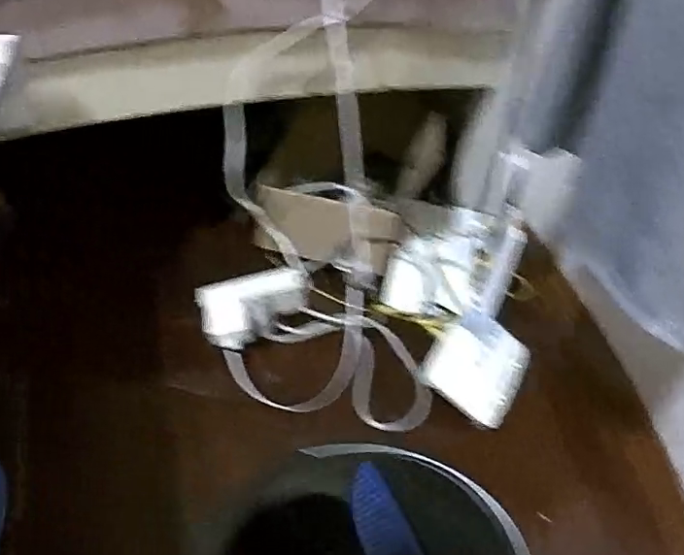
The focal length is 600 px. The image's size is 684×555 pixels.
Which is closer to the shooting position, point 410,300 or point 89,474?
point 89,474

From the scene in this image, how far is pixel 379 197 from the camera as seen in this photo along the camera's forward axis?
0.949m

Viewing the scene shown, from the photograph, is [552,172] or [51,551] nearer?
[51,551]

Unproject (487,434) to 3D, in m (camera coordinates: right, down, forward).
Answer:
(0.192, 0.192, 0.728)

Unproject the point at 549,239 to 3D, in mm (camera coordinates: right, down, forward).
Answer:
(322, -59, 876)

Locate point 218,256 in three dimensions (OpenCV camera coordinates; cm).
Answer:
(-18.7, -3.2, 88.9)

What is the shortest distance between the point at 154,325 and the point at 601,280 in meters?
0.570

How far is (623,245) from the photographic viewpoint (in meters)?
0.465

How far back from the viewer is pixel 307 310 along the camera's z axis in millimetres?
811

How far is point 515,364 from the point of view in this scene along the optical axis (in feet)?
2.557

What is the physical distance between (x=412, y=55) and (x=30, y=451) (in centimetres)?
69.8

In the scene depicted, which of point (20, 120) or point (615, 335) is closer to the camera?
point (20, 120)

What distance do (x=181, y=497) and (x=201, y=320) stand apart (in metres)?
0.263

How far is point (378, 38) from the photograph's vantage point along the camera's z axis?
713 millimetres

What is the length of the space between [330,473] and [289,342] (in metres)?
0.371

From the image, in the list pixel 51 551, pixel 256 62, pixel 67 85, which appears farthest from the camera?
pixel 256 62

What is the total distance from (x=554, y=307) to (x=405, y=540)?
835mm

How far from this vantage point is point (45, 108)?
619 mm

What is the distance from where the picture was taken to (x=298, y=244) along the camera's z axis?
2.821ft

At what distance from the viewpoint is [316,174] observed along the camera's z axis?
966 mm

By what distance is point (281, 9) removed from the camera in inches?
24.91

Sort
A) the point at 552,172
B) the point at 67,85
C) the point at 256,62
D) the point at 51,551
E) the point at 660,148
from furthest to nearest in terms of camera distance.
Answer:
the point at 552,172, the point at 256,62, the point at 67,85, the point at 51,551, the point at 660,148

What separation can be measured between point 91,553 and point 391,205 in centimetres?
63.3
